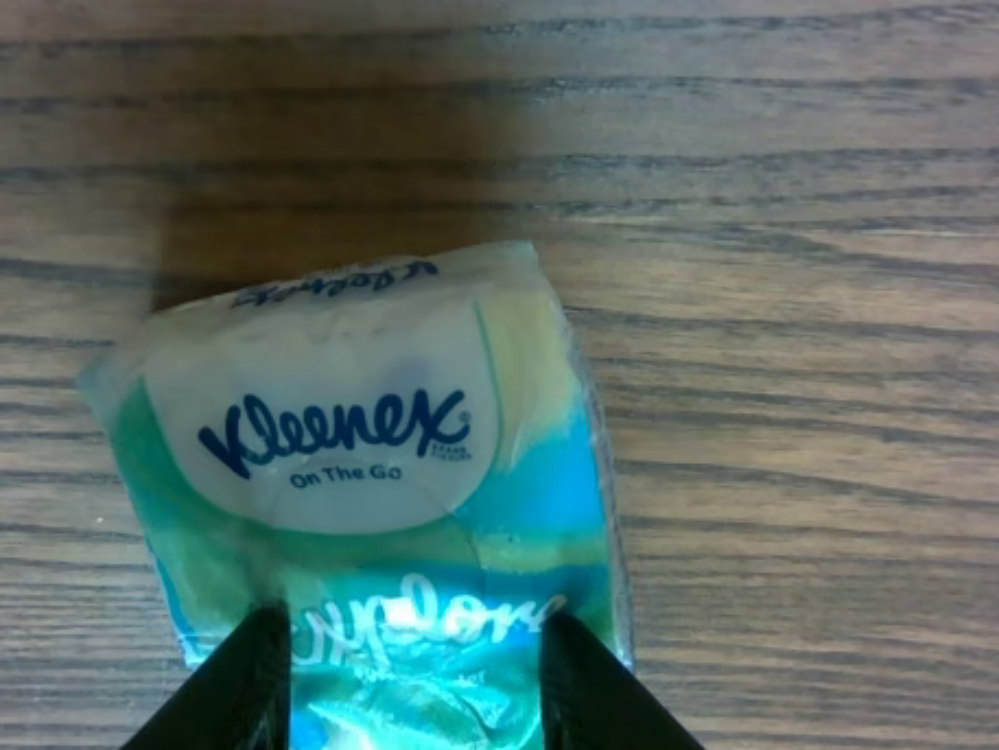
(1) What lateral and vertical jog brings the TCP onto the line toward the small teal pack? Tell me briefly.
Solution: Just 9 mm to the left and 38 mm up.
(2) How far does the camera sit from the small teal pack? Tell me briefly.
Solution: It's roughly 75 mm from the lens.
